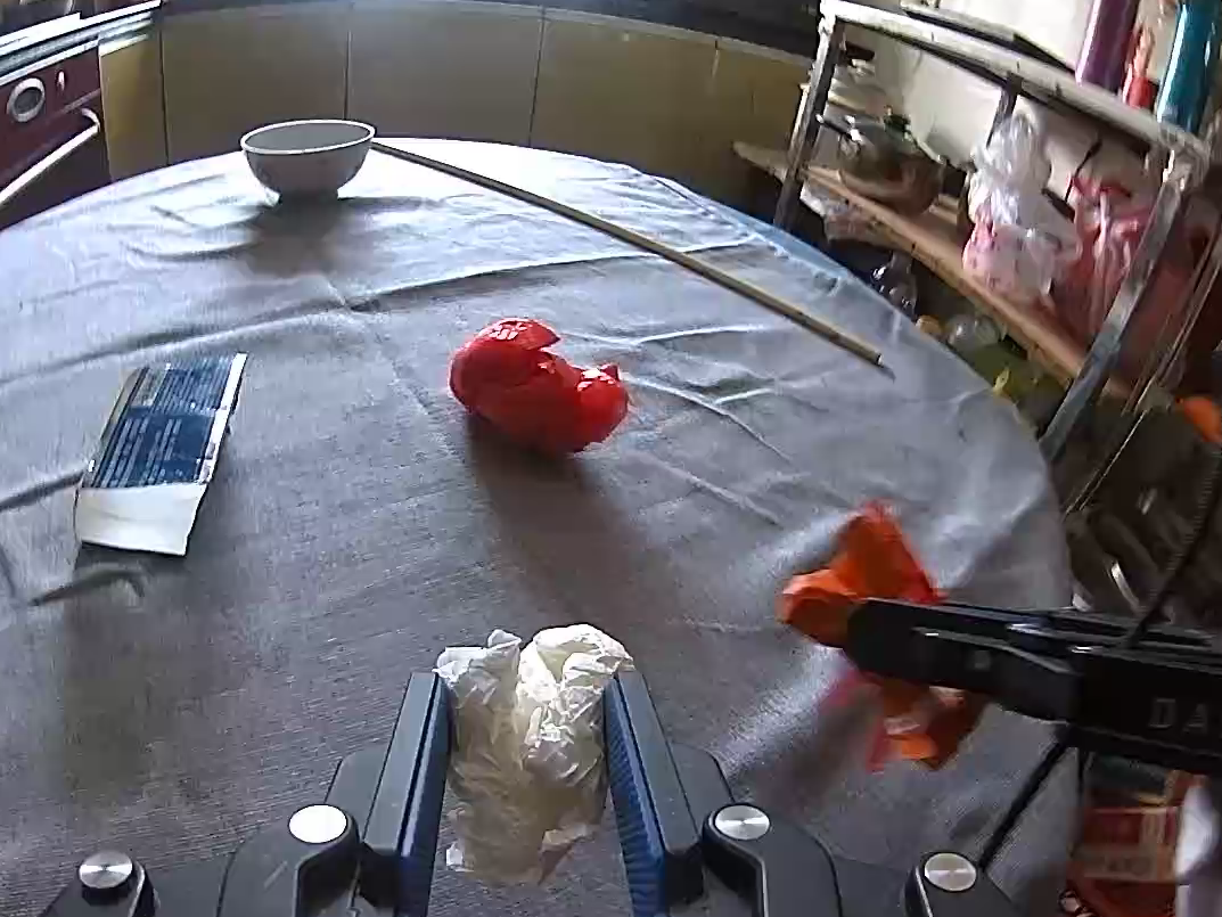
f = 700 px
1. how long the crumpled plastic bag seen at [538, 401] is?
It comes to about 7.9 centimeters.
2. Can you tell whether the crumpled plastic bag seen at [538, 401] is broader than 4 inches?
No.
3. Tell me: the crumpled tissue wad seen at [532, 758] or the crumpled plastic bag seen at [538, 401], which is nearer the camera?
The crumpled tissue wad is nearer.
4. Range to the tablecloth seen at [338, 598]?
It's roughly 25.6 centimeters from the lens.
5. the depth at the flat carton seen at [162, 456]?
I'd say 24.6 centimeters.
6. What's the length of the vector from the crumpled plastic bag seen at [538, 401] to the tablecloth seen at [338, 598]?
Around 12.0 centimeters, point to point.
